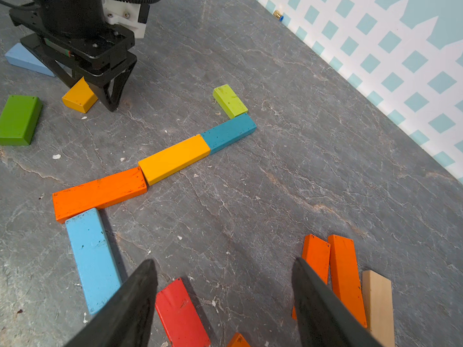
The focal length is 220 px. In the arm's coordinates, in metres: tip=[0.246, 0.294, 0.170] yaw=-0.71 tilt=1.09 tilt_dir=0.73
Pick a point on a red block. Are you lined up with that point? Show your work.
Red block: at (180, 314)
Going straight down, the gripper lands at: (188, 297)
Error right in the image: about -0.006 m
Error up in the image: about -0.012 m
Image right, in the arm's axes = (cos(yaw), sin(yaw)) = (cos(-0.71), sin(-0.71)) = (0.758, -0.652)
Image up, in the arm's axes = (-sin(yaw), cos(yaw)) = (0.652, 0.758)
Move = error right * image right + error up * image up = -0.006 * (0.758, -0.652) + (-0.012) * (0.652, 0.758) = (-0.012, -0.005) m
Goal = tip + move = (0.246, 0.294) + (-0.012, -0.005) = (0.234, 0.289) m
Distance to move = sqrt((-0.012)^2 + (-0.005)^2) = 0.013 m
Lined up (within 0.02 m)? 0.013 < 0.02, so yes
